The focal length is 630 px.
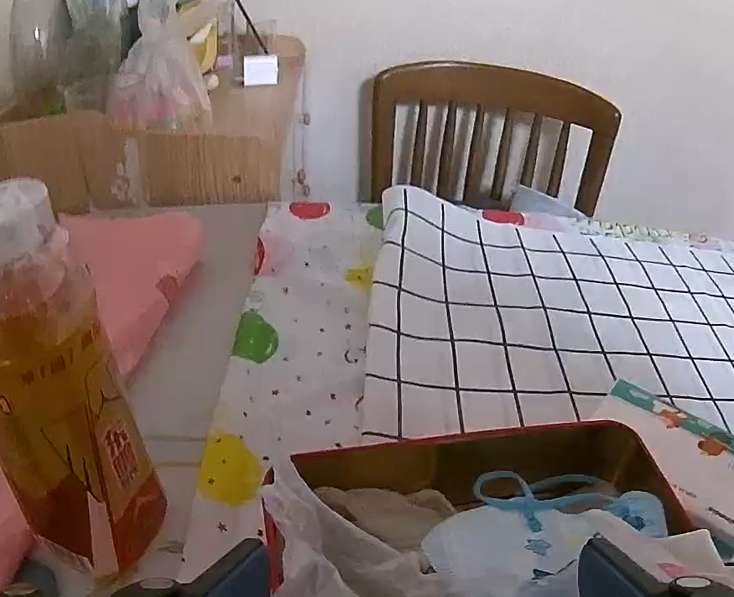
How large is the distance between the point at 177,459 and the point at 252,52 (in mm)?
842

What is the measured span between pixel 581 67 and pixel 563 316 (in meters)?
0.88

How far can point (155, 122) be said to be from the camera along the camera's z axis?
1.988 ft

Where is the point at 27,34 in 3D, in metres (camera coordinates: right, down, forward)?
(-0.341, -0.275, 0.525)

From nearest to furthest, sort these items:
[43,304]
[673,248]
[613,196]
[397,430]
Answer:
[43,304]
[397,430]
[673,248]
[613,196]

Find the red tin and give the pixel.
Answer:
(642, 441)

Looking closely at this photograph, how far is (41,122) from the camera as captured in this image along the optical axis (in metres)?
0.55

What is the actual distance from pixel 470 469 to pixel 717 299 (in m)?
0.36

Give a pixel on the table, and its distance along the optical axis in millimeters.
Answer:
[726, 344], 458 millimeters

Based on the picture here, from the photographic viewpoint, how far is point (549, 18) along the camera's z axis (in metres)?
1.10

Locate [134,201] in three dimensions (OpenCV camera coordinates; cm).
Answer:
(-22.8, -10.0, 58.5)

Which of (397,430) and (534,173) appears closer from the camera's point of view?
(397,430)

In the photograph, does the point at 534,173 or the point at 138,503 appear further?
the point at 534,173

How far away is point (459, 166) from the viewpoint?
121.3 cm

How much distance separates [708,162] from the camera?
125.7 centimetres

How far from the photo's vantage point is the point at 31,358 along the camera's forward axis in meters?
0.21

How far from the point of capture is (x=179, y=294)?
0.47 m

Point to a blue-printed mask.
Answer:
(517, 554)

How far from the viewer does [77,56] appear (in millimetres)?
569

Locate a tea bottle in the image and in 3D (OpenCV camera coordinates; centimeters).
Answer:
(47,386), at (-12.1, 2.9, 21.4)

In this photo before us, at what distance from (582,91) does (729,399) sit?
0.79 metres
